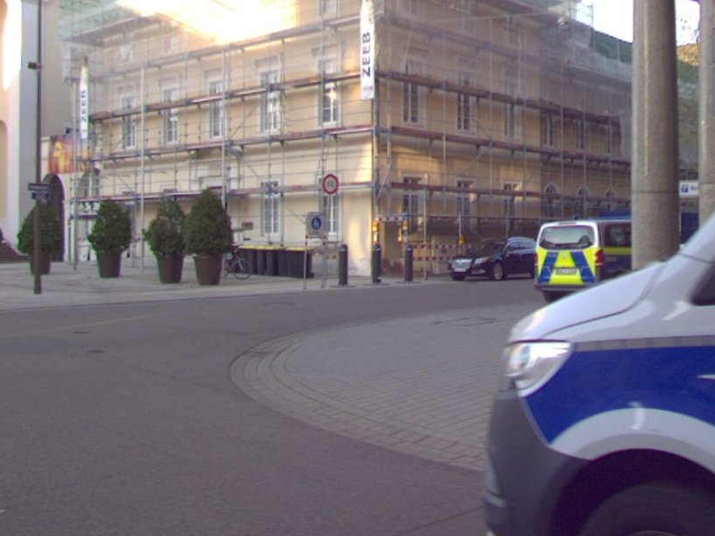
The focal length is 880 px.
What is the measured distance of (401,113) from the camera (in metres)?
33.7

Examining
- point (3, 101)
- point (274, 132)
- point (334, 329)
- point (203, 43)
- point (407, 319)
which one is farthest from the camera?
point (3, 101)

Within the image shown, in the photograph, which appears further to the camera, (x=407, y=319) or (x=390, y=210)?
(x=390, y=210)

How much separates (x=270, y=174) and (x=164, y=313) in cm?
1833

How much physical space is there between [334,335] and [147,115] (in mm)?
29155

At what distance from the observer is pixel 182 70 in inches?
1611

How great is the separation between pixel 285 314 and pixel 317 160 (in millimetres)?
16886

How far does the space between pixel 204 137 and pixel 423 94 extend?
10756 millimetres

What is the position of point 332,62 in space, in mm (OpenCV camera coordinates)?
(-928, -7750, 33854)

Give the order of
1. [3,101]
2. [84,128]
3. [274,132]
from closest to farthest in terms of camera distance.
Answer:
[274,132] → [84,128] → [3,101]

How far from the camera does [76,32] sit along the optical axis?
44.3 meters

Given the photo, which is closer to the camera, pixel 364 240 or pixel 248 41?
pixel 364 240

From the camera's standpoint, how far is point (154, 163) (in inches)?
1672

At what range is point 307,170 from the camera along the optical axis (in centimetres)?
3502

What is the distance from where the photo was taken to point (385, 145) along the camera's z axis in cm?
3310

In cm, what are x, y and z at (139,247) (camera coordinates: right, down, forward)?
(-848, -85, 3577)

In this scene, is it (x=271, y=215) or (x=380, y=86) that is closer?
(x=380, y=86)

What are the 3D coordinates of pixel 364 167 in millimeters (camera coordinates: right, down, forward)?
(295, -3665, 32844)

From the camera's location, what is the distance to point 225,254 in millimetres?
28842

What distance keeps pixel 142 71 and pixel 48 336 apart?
28909mm

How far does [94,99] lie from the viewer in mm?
44247

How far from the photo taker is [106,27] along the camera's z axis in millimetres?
45100

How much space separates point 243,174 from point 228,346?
24.8 meters
